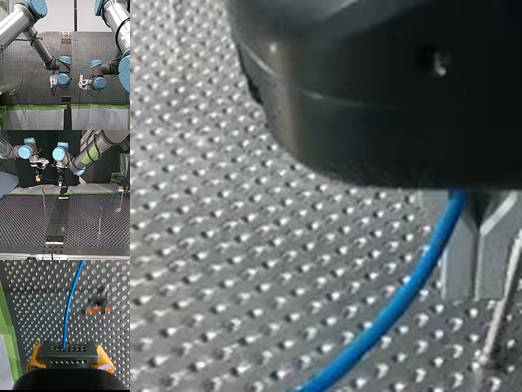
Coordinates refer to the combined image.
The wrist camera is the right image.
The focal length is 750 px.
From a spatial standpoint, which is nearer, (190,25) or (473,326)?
(473,326)

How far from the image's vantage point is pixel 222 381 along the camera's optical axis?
0.37 m

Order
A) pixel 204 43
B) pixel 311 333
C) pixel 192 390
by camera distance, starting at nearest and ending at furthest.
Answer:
pixel 192 390 → pixel 311 333 → pixel 204 43

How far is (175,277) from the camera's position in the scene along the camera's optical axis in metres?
0.43

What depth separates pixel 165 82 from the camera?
60.1cm

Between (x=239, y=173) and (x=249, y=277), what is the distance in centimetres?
9.7

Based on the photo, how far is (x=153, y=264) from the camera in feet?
1.44

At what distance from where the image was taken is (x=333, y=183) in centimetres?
51.1

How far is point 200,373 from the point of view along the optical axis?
0.38 metres

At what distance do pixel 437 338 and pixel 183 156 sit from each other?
0.22 meters

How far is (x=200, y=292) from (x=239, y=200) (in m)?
0.08

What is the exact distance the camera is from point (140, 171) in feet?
1.66

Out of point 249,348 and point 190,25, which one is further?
point 190,25

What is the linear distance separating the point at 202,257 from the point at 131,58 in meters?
0.24

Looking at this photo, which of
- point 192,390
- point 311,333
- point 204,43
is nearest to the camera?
point 192,390

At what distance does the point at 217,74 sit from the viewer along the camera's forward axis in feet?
2.02

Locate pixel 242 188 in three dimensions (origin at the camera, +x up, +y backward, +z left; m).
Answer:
(0.005, -0.502, 0.054)

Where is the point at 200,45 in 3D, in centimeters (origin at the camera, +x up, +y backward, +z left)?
(12.5, -65.4, 10.3)

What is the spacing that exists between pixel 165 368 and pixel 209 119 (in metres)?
0.23

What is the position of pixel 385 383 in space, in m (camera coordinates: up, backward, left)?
(-0.095, -0.375, -0.030)

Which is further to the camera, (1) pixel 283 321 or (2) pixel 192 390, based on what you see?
(1) pixel 283 321

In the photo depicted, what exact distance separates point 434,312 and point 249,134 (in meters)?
0.21

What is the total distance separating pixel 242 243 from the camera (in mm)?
455
